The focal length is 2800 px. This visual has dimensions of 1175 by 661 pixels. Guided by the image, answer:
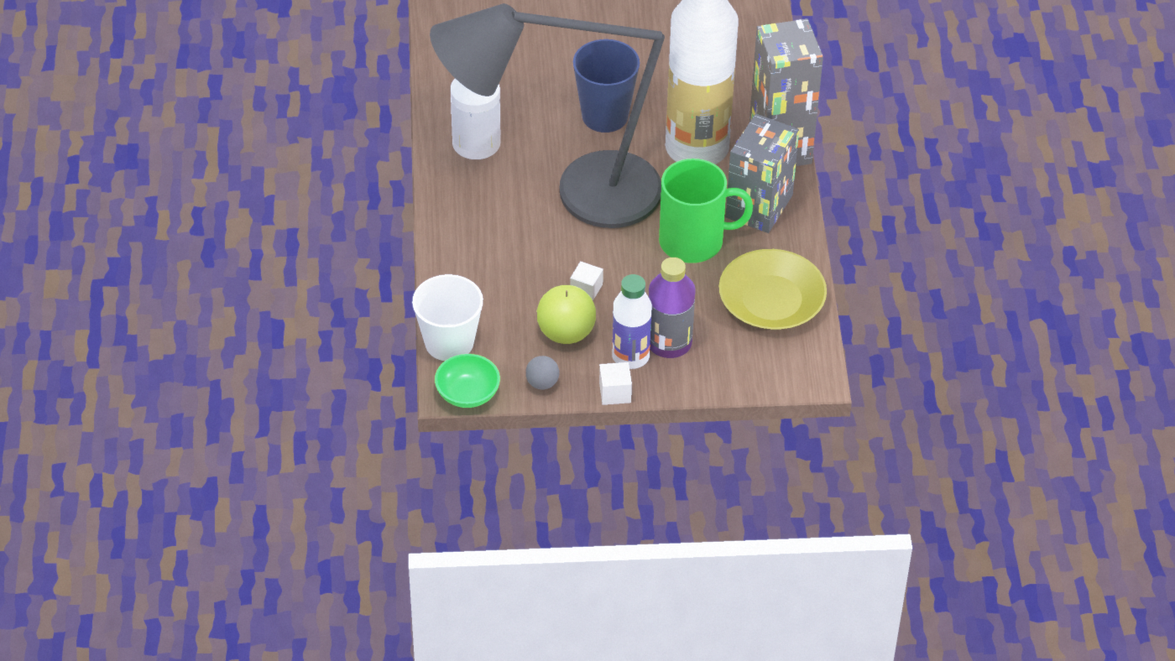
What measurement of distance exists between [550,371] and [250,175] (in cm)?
168.8

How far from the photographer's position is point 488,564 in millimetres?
3149

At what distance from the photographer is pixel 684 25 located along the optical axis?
364.0 cm

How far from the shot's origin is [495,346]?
11.809 ft

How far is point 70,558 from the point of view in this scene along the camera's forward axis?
451.7 cm

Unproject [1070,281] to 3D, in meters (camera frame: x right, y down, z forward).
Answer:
(0.851, -0.086, 4.936)

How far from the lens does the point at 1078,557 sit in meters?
4.542

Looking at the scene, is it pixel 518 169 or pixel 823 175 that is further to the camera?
pixel 823 175

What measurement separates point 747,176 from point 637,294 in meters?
0.288

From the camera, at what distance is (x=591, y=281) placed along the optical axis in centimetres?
363.2

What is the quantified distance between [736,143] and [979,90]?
5.528 ft

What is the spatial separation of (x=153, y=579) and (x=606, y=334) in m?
1.201

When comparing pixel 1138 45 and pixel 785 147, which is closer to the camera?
pixel 785 147

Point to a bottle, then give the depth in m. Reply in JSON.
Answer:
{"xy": [671, 310], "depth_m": 3.521}

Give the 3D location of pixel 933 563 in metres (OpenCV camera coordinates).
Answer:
(0.560, 0.376, 4.531)

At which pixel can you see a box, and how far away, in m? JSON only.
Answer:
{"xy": [788, 80], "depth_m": 3.687}

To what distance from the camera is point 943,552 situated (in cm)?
454.5

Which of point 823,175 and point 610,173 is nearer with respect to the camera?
point 610,173

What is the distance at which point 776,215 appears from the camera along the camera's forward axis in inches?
147.23
